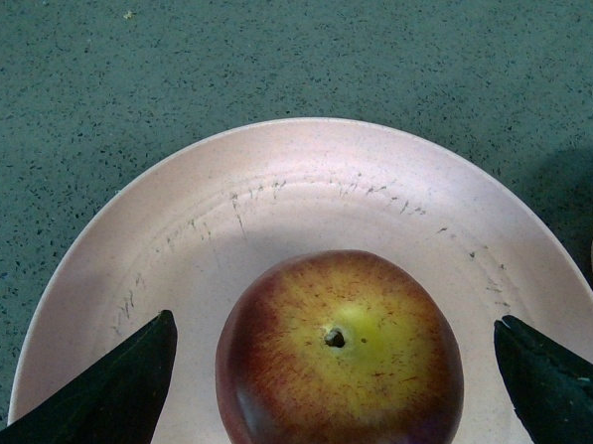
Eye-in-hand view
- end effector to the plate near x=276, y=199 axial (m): 0.104
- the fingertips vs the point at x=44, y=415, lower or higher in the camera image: higher
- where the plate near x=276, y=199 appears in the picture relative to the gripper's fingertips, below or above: above
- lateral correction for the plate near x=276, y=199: left
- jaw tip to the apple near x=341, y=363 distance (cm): 0.9
